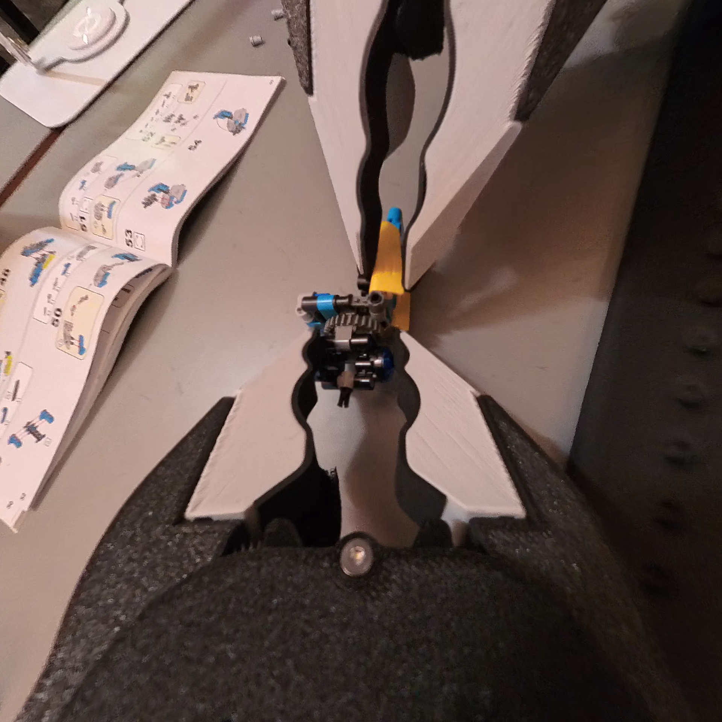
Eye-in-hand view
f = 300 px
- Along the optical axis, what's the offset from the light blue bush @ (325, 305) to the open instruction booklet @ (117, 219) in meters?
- The open instruction booklet @ (117, 219) is farther by 0.091 m.
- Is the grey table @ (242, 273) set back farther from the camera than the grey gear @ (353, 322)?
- Yes.
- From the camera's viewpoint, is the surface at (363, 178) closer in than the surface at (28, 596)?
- Yes.
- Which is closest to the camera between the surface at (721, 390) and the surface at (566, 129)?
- The surface at (721, 390) is closest.
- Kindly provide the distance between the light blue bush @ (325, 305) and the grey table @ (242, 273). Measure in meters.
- About 0.100 m, straight-line.
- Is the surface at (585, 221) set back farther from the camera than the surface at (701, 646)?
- Yes.
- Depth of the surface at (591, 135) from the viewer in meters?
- 0.176 m.
